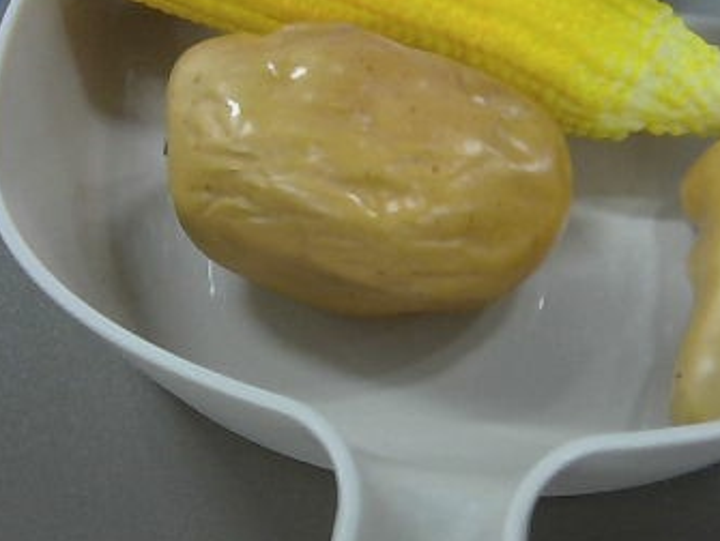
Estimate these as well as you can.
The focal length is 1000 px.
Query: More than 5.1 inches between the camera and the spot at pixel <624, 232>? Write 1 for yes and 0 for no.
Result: 1
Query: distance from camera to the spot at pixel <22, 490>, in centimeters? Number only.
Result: 23.0
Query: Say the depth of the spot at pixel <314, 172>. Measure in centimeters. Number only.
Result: 20.3
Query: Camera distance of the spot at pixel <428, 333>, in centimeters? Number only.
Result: 24.2
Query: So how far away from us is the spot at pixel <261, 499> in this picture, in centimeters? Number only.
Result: 22.6
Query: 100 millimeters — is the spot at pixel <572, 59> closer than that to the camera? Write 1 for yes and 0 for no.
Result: 0
